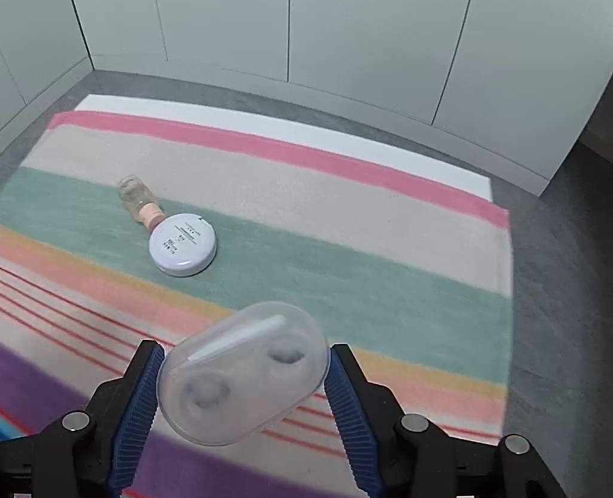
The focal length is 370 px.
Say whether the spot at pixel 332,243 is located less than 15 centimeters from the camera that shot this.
no
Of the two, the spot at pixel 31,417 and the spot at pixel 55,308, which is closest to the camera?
spot at pixel 31,417
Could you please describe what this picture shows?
A gripper holds a translucent, rounded plastic object above a colorful striped cloth, on which a small clear bottle and a round white container lie, with pale cabinet-like panels behind.
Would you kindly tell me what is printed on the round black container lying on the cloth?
The round container is white, with small dark print.
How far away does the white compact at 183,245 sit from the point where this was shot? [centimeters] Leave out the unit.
28.8
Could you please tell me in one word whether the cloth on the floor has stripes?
Yes
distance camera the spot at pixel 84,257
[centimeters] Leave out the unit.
28.9
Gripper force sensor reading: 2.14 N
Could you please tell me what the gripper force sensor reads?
It reads 2.14 N.
